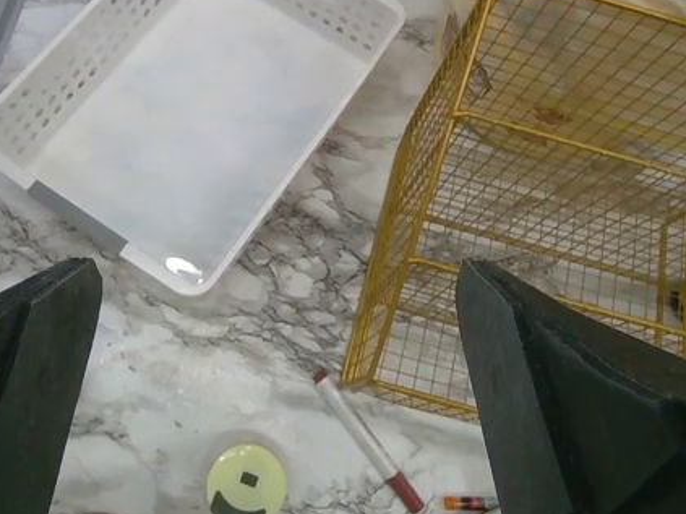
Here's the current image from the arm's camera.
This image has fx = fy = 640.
Is the white slotted tray near (161, 125) to the left of the tool center point of the end effector?
Yes

Assess: does a 0.2 meters forward motion of the gripper take the fingertips past the white slotted tray near (161, 125)?
No

